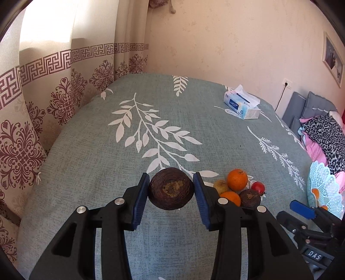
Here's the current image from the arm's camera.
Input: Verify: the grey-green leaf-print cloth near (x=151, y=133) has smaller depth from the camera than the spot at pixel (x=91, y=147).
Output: No
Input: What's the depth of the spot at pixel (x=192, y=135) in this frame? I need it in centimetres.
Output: That's 29.7 centimetres.
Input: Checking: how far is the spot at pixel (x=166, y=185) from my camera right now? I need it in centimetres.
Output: Its depth is about 10.7 centimetres.
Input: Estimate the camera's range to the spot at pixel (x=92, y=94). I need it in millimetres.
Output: Looks like 449 millimetres.
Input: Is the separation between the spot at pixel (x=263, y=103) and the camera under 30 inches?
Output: Yes
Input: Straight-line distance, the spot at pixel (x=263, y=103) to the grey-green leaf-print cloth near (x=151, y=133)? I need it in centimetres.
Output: My estimate is 58.8 centimetres.
